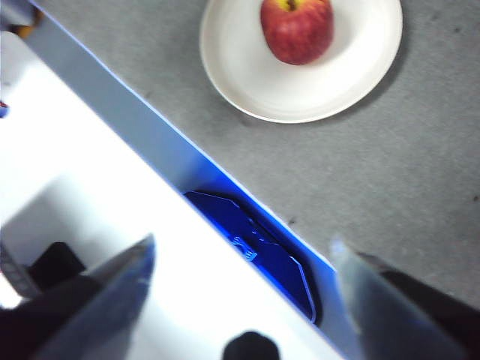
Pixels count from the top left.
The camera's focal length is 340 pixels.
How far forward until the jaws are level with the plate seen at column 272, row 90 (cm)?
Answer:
In the pointing direction, the distance still to close between the jaws and the plate seen at column 272, row 90 is 25.7cm.
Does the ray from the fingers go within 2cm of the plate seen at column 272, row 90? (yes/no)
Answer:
No.
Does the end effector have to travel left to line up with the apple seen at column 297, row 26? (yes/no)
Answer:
No.
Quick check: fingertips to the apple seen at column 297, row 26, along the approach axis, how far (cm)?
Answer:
Projected onto the approach axis, the distance from the fingertips to the apple seen at column 297, row 26 comes to 21.4cm.
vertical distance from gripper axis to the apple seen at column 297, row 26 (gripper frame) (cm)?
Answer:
In the end effector's frame, the apple seen at column 297, row 26's up/down displacement from the approach line is 9.0cm up.
